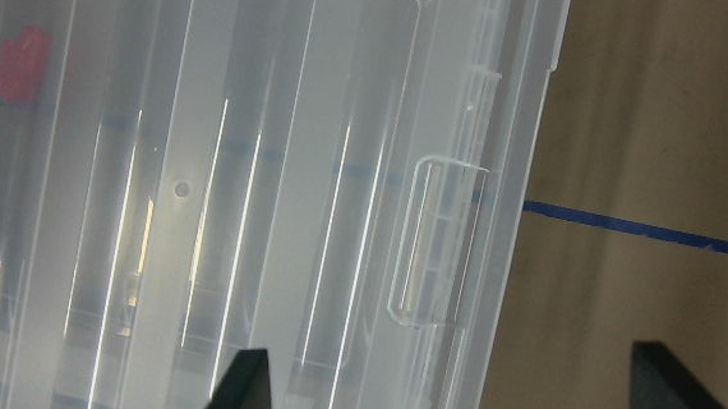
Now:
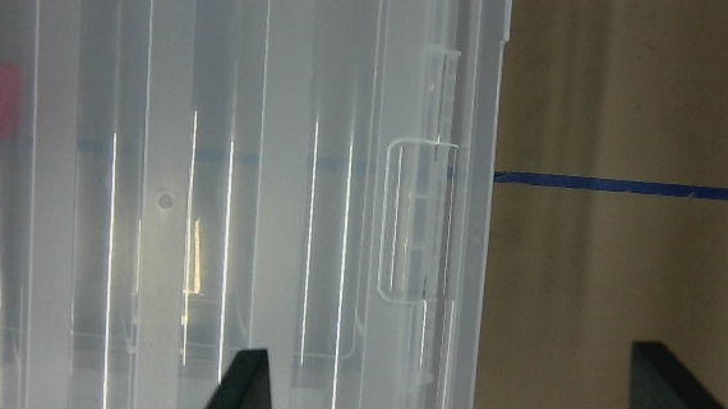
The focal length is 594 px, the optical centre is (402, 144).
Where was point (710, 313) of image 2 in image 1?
[714, 369]
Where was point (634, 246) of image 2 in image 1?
[645, 291]
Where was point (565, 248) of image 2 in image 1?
[575, 285]
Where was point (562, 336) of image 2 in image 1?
[562, 374]
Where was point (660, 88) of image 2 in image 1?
[691, 136]
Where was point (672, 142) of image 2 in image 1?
[696, 191]
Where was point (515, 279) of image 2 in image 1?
[521, 309]
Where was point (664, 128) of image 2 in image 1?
[690, 176]
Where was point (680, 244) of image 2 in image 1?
[691, 295]
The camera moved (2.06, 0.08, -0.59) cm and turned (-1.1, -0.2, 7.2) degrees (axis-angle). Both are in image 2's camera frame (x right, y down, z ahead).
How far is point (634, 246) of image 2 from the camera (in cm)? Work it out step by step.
In image 1: (645, 291)
Lens distortion: small
Without the rotation = (645, 291) rotated by (1.1, 0.2, -7.2) degrees = (662, 248)
Shift in x = 662 - 634 = 28 px
Pixels from centre = 662 - 402 = 260 px
Depth = (focal length * move right - pixels from centre * move ahead) / shift = (594 * 2.06 - 260 * (-0.59)) / 28 = (1223.64 - (-153.4)) / 28 = 1377.04 / 28 = 49.2 cm
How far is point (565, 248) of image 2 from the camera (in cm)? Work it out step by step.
In image 1: (575, 285)
Lens distortion: small
Without the rotation = (575, 285) rotated by (1.1, 0.2, -7.2) degrees = (592, 250)
Shift in x = 592 - 565 = 27 px
Pixels from centre = 592 - 402 = 190 px
Depth = (focal length * move right - pixels from centre * move ahead) / shift = (594 * 2.06 - 190 * (-0.59)) / 27 = (1223.64 - (-112.1)) / 27 = 1335.74 / 27 = 49.5 cm
